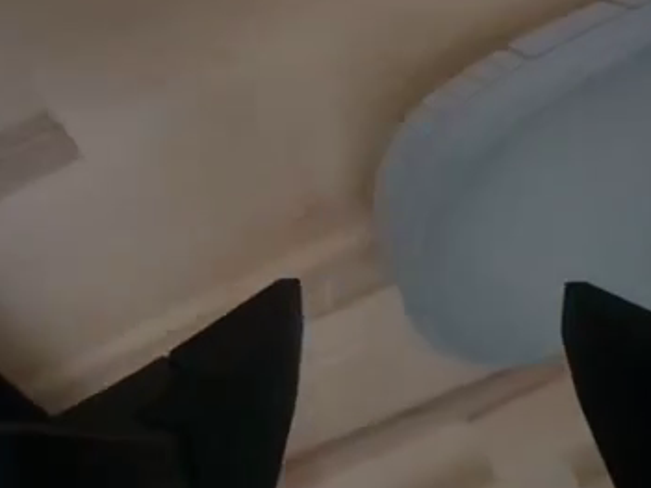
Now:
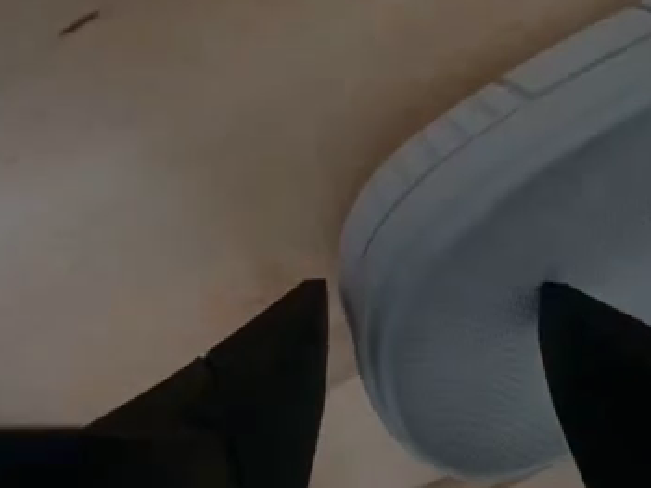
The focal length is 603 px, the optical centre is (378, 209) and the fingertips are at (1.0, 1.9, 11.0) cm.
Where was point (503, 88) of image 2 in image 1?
[509, 52]
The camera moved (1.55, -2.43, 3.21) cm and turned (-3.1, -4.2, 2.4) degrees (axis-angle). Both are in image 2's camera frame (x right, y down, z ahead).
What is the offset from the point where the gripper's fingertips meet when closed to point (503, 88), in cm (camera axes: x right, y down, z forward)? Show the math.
Same point in image 1: (509, 52)
Lens distortion: small
With the camera's turn undone = (509, 52) rotated by (3.1, 4.2, -2.4) degrees = (551, 7)
Shift in y = 7 − 88 = -81 px
Pixels from centre = 7 − 209 = -202 px
Depth = (focal length × move down − pixels from centre × move ahead) ÷ shift = (603 × (-2.43) − (-202) × 3.21) ÷ (-81) = (-1465.29 − (-648.42)) ÷ (-81) = -816.87 ÷ (-81) = 10.1 cm
Right of the camera = (x − centre x) × depth ÷ focal length = (503 − 378) × 10.1 ÷ 603 = 2.1 cm
Down from the camera = (y − centre y) × depth ÷ focal length = (88 − 209) × 10.1 ÷ 603 = -2.0 cm
From the fingertips = (right, down, depth) − fingertips = (2.1, -2.0, 10.1) − (1.0, 1.9, 11.0) = (1.1, -3.9, -0.9) cm
Between the fingers? no
